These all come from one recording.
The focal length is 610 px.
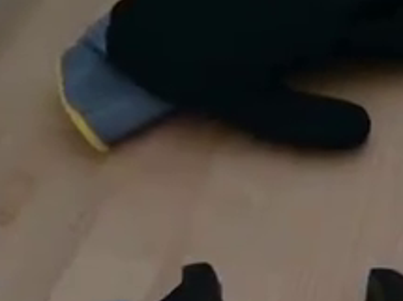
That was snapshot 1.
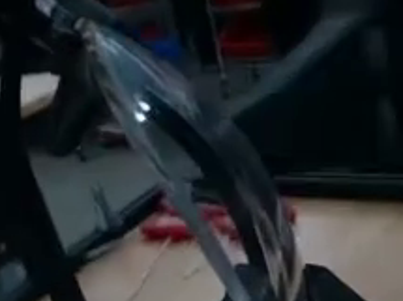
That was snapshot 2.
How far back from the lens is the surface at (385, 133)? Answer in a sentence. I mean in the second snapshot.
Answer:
The scene depth at the surface at (385, 133) is 155 mm.
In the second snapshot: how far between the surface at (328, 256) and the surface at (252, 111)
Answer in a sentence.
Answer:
A straight line from the surface at (328, 256) to the surface at (252, 111) would be 398 mm long.
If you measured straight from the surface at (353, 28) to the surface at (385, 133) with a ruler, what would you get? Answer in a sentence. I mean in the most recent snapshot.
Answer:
From the surface at (353, 28) to the surface at (385, 133) it is 28 mm.
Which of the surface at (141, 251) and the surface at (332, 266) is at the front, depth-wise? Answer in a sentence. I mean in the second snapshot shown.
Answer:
Between the surface at (332, 266) and the surface at (141, 251), the nearer to the camera turns out to be the surface at (332, 266).
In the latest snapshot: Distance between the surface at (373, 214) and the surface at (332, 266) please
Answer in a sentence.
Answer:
The surface at (332, 266) lies at a distance from the surface at (373, 214) of about 96 mm.
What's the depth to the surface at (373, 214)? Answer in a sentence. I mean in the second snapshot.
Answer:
Along the camera's viewing axis, the surface at (373, 214) is 552 mm out.
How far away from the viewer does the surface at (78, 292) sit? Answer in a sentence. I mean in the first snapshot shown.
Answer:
Along the camera's viewing axis, the surface at (78, 292) is 267 mm out.
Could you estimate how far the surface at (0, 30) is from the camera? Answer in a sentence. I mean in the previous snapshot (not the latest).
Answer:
The distance from the camera to the surface at (0, 30) comes out to 407 mm.
